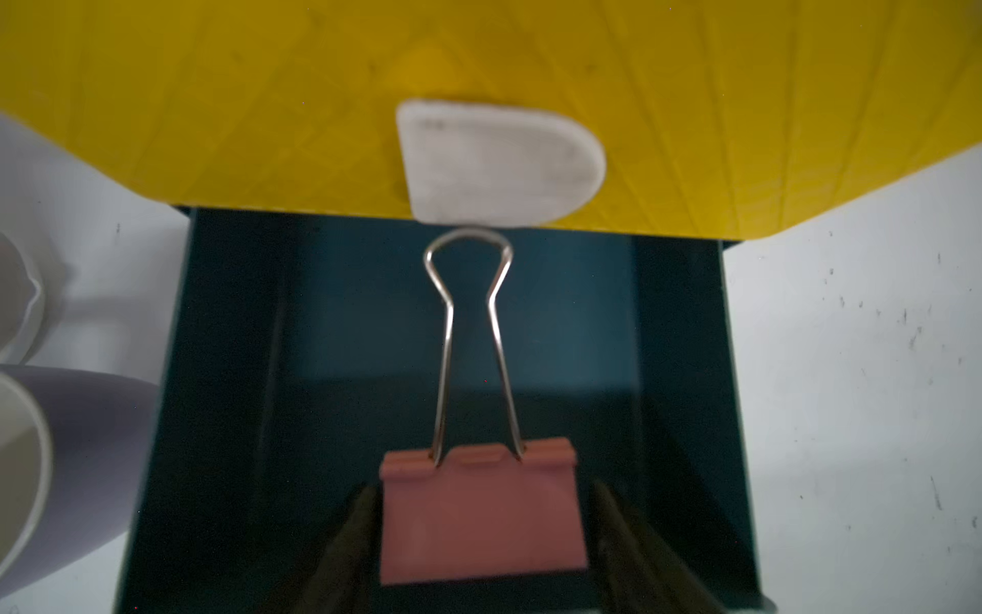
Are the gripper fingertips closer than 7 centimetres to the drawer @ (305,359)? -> no
